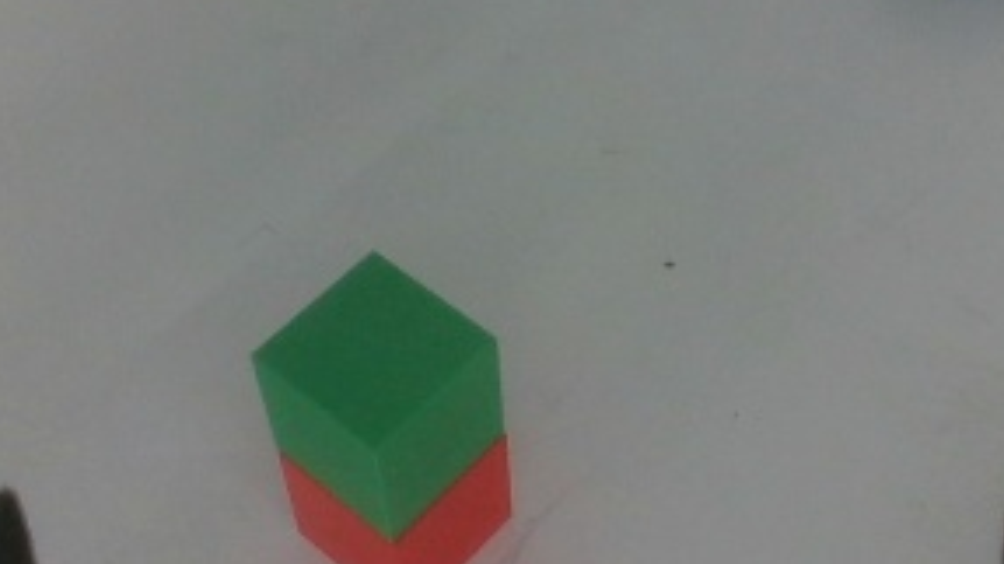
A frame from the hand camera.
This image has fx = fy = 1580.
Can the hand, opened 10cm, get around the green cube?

Yes

